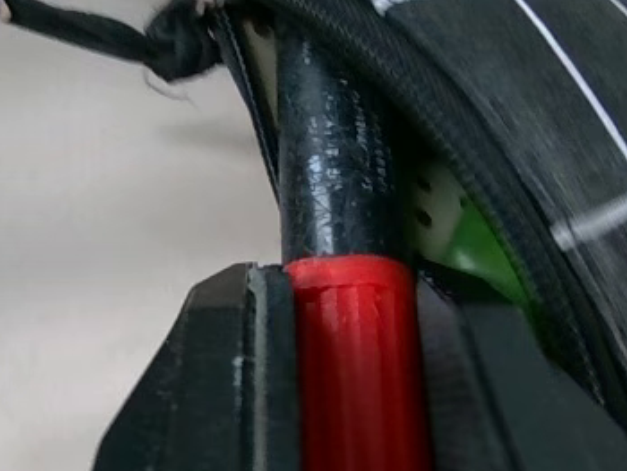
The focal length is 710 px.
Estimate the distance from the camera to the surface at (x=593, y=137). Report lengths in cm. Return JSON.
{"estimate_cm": 11.0}
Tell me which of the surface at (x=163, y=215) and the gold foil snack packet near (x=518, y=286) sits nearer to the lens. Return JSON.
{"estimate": null}
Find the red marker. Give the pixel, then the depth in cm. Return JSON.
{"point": [350, 319], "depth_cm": 8.4}
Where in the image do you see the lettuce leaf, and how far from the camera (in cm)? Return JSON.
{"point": null, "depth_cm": null}
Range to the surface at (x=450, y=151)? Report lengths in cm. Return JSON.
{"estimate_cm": 10.4}
